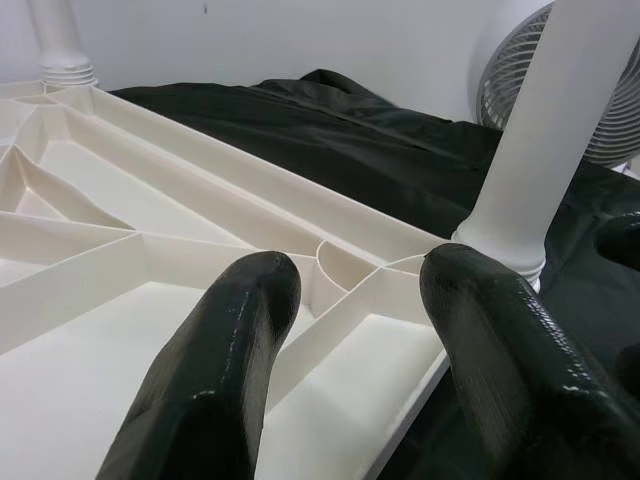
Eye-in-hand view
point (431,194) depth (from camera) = 363 millimeters.
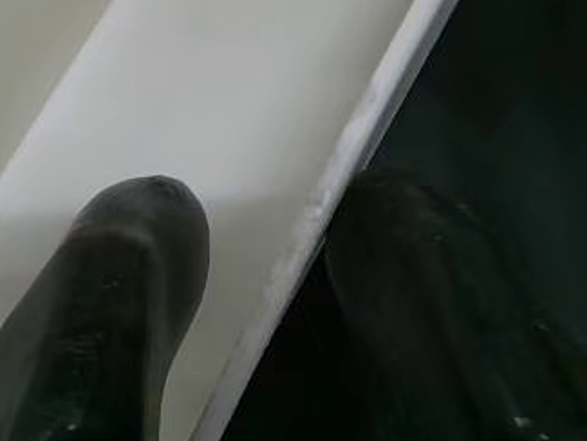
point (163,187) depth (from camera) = 89 millimeters.
